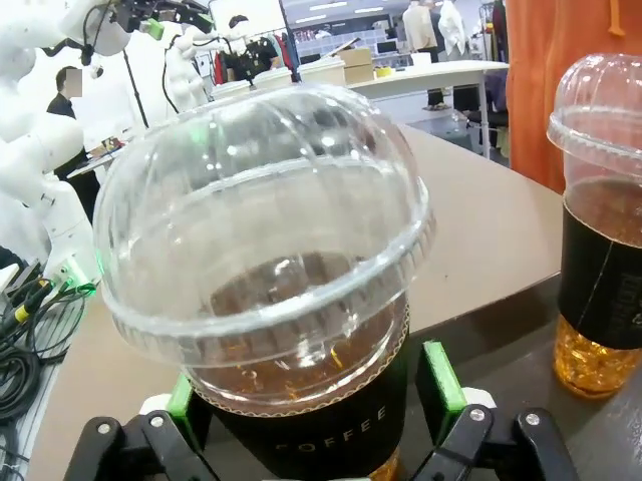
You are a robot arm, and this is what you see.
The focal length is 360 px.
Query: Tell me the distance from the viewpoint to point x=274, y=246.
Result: Approximately 8.2 centimeters
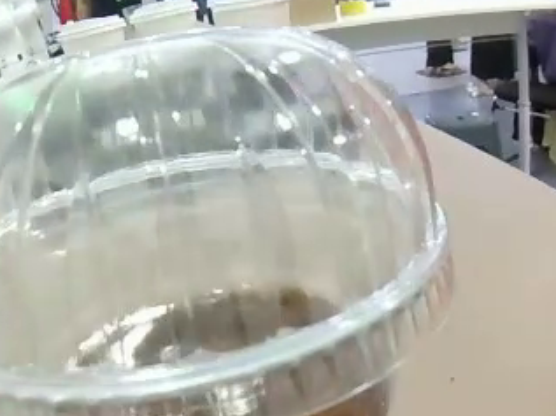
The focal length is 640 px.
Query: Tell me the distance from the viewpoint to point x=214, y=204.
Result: Approximately 8.7 centimeters
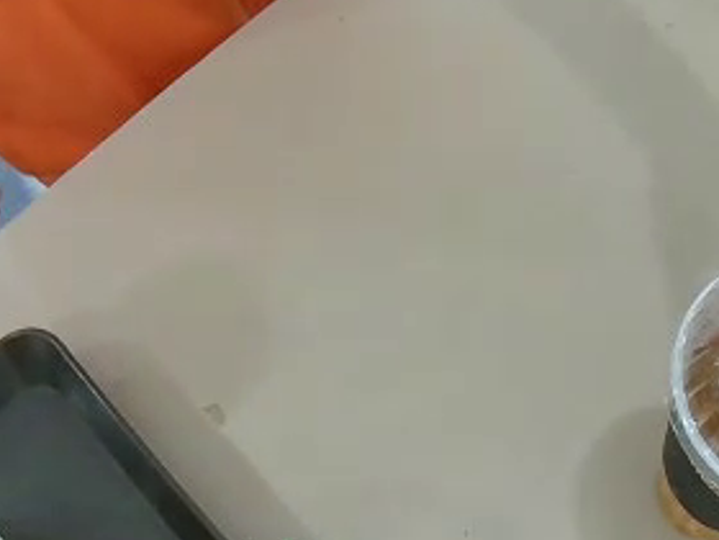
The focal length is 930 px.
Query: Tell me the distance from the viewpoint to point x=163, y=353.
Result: Approximately 49.0 centimeters
